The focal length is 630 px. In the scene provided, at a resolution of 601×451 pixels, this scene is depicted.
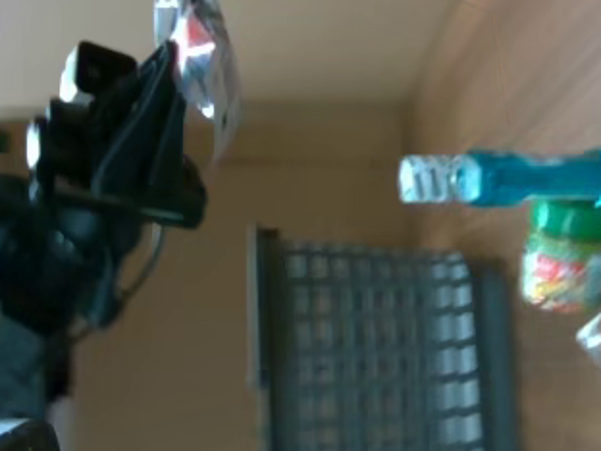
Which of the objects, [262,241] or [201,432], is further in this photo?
[201,432]

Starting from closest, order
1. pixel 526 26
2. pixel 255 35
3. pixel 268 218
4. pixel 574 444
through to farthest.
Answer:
pixel 574 444 < pixel 526 26 < pixel 255 35 < pixel 268 218

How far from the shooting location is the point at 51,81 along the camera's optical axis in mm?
1089

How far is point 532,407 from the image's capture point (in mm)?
620

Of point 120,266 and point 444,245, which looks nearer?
point 120,266

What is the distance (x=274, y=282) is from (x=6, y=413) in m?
0.290

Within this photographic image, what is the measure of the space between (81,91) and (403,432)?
45.0 cm

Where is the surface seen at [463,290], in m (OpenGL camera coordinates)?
(0.180, -0.071, -0.674)

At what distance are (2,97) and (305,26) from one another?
0.582 m

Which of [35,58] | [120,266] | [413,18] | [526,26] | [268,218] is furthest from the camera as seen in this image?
[268,218]

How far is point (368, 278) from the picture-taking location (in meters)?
0.663

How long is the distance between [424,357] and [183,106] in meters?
0.413

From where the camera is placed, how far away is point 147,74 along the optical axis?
1.165 ft

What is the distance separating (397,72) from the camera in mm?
1061

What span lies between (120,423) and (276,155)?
0.525m

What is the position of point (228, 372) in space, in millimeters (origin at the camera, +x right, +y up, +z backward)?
(-119, -249, -1074)

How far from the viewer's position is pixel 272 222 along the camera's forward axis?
3.734ft

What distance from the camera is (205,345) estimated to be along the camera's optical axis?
1.074m

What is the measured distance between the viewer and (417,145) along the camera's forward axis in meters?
1.084

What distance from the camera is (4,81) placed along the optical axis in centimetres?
108.6

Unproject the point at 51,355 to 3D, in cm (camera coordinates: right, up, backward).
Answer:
(-16.2, -8.5, -42.6)

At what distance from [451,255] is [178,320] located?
21.56 inches

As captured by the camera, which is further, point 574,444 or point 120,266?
point 574,444
